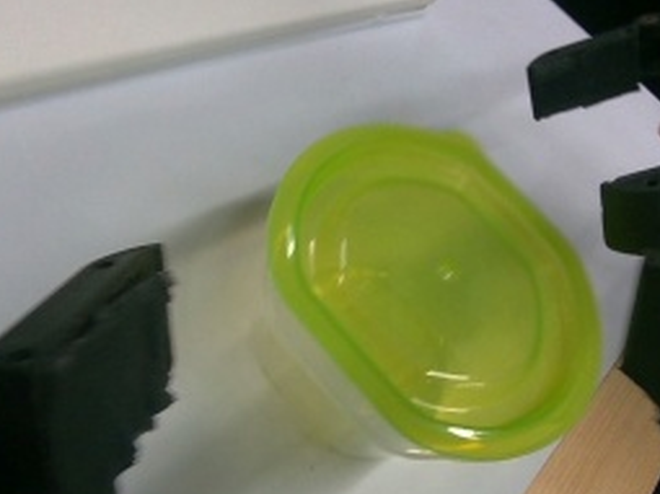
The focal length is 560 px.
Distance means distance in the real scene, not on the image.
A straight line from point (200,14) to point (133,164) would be 3.4 inches long.
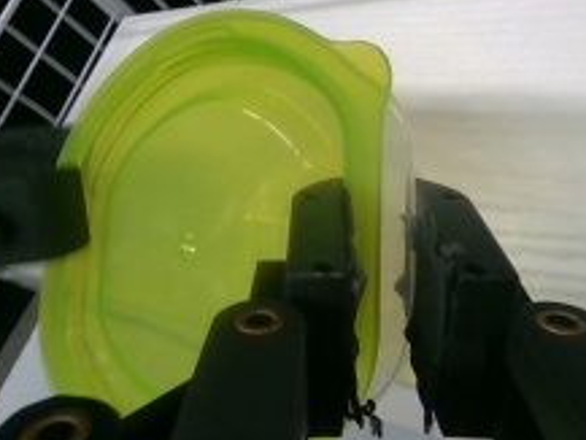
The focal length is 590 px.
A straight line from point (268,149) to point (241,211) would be 0.6 inches long.
